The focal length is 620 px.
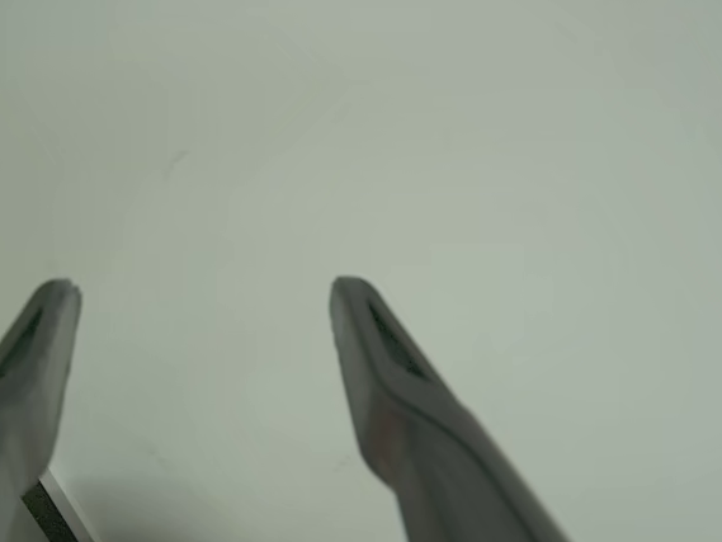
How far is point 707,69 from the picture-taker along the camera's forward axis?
592 mm

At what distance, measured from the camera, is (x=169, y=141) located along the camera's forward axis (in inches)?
21.90

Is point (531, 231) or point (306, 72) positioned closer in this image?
point (306, 72)

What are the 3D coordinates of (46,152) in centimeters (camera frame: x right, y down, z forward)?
(-29.8, -11.4, 54.3)

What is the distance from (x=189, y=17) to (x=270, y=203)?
19.0 centimetres

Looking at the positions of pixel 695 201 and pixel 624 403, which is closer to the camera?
pixel 695 201

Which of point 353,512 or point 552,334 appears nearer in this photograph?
point 552,334

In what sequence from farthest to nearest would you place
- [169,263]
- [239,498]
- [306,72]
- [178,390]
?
[239,498]
[178,390]
[169,263]
[306,72]

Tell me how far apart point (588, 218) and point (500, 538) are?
0.621m

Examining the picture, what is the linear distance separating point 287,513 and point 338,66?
579 mm

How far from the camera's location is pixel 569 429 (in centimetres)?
79.3

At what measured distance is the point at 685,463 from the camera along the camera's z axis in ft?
2.749

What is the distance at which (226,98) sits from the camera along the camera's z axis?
1.787 ft

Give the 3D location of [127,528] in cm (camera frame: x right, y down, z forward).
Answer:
(-31.9, 36.4, 82.5)

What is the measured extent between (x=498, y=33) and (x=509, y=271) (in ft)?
0.765

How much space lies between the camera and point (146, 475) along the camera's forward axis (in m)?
0.776

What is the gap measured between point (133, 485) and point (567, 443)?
53.2 centimetres

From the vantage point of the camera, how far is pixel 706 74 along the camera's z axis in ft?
1.950

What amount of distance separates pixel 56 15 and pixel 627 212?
55.3cm

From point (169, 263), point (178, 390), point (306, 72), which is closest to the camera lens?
point (306, 72)

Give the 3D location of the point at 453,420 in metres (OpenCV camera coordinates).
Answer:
(0.011, 0.018, 0.081)

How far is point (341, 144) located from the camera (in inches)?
22.92

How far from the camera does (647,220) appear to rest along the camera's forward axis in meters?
0.663
